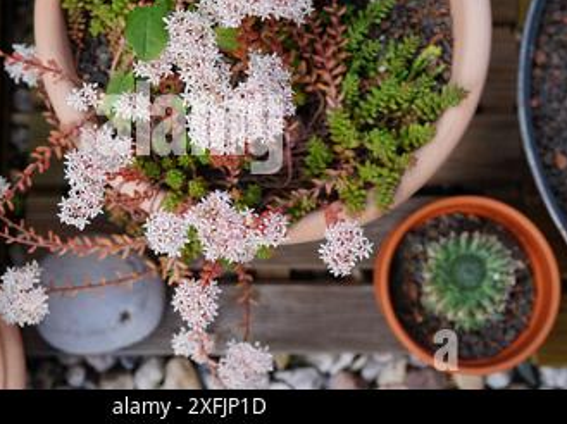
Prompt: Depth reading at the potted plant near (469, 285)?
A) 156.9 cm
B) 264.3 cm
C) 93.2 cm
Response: C)

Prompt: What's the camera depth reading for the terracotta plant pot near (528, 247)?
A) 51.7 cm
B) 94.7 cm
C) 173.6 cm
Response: B)

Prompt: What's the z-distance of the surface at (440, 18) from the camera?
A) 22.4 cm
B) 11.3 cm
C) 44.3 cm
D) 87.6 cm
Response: D)

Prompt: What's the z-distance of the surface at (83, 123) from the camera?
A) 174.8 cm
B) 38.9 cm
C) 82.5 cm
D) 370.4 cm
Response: C)

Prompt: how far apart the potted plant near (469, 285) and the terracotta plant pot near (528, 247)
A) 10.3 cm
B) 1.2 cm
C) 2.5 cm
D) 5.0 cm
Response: D)

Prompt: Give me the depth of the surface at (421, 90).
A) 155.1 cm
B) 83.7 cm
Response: B)

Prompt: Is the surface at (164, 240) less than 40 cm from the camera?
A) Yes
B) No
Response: B)

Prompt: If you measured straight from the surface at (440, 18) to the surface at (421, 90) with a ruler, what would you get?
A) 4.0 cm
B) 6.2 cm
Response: B)

